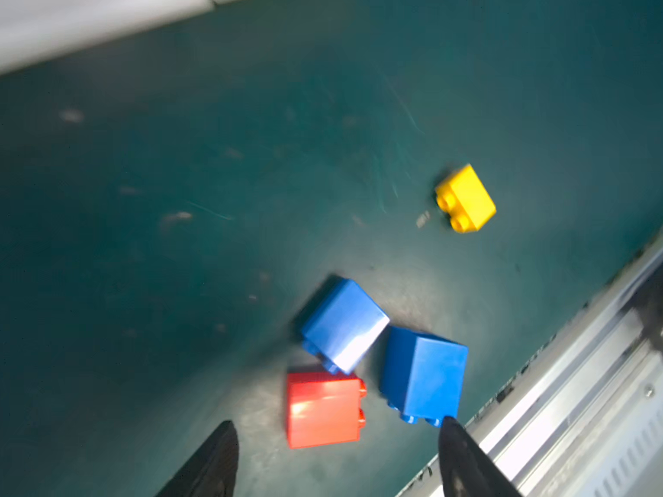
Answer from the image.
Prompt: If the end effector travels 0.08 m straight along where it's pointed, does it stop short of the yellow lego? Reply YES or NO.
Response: YES.

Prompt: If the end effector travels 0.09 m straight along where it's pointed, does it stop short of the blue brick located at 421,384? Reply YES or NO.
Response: NO.

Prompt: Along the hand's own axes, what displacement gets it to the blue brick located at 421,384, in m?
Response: Move 0.045 m right, 0.036 m down and 0.045 m forward.

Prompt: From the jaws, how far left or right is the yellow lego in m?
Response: 0.079 m right, approximately.

